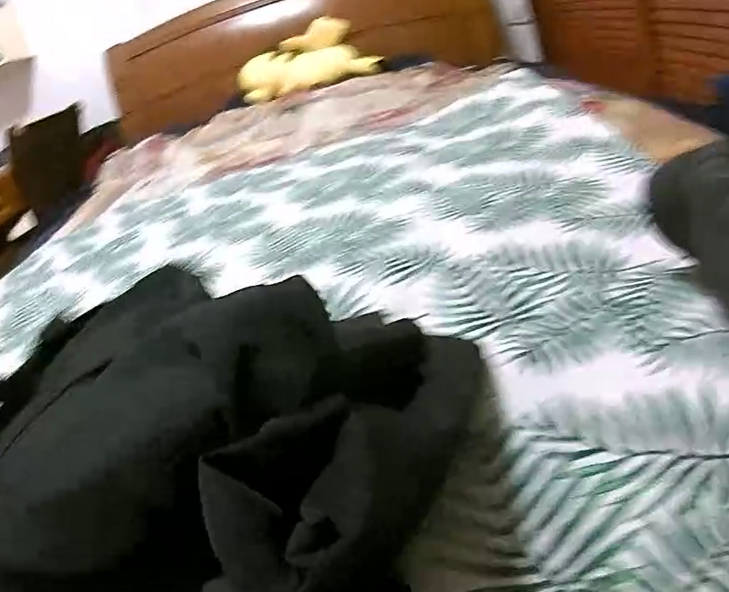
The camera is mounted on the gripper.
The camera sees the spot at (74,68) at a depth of 180.4 centimeters.
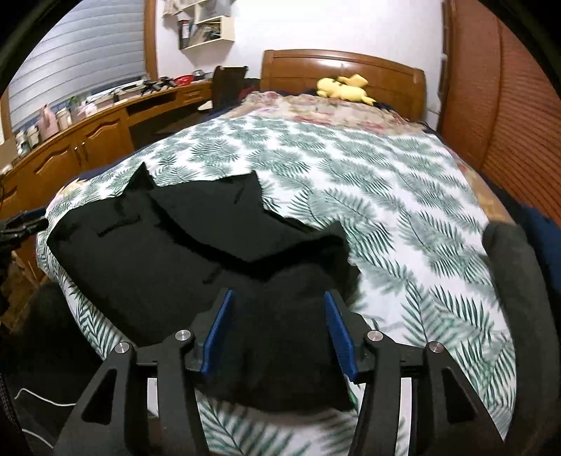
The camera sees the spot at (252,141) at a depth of 68.3 centimeters.
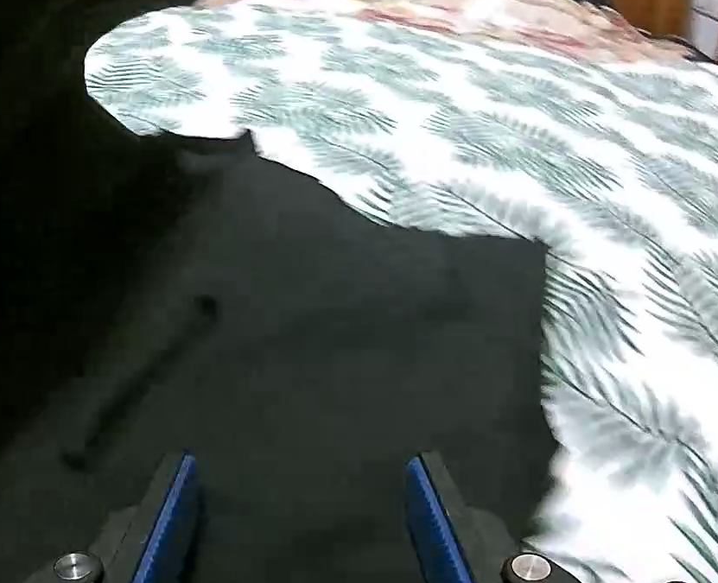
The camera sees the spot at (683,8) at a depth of 135.7 centimeters.
